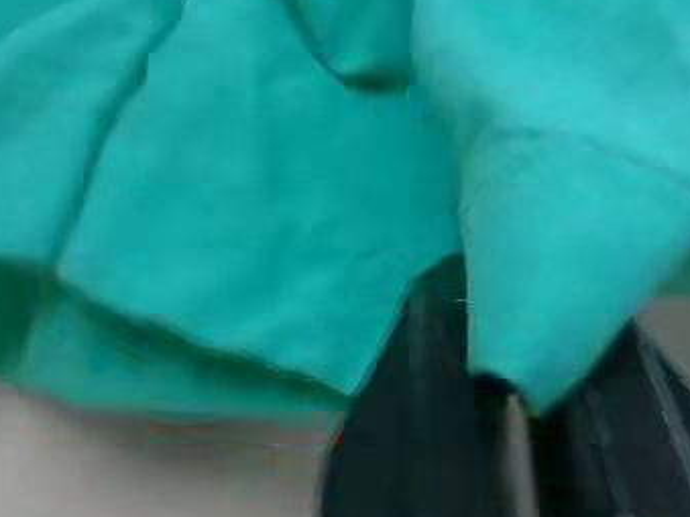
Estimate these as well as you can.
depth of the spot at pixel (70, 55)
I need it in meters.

Roughly 0.113 meters.

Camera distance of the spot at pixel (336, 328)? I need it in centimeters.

Estimated at 10.2 centimeters.

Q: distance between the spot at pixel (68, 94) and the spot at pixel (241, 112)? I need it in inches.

0.9 inches or so.

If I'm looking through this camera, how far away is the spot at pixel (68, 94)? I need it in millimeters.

The spot at pixel (68, 94) sits about 111 millimeters away.

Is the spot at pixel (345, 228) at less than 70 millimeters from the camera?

no

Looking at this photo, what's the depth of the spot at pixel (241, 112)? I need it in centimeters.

11.2 centimeters.

